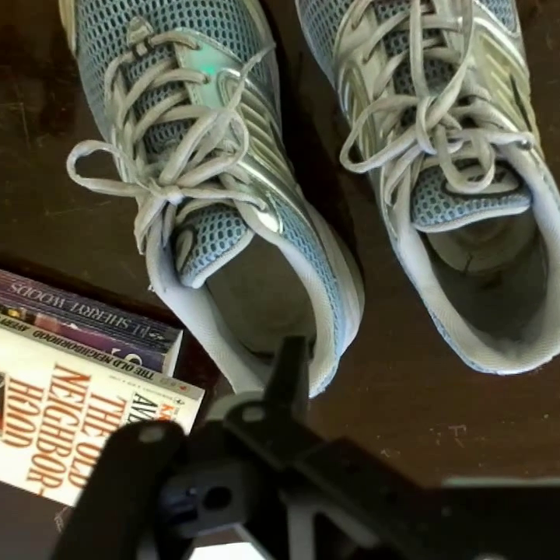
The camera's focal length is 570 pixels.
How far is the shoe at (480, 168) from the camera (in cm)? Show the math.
Physical size ≈ 6.7 cm
Edges: (376, 194), (542, 154)
Size in the image = √((542 − 376)² + (194 − 154)²) = 171 px
Depth = focal length × physical size ÷ size in the image = 570 × 6.7 ÷ 171 = 22.3 cm
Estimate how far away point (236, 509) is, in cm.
11.5
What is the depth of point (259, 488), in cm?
11.6
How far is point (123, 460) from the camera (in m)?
0.099
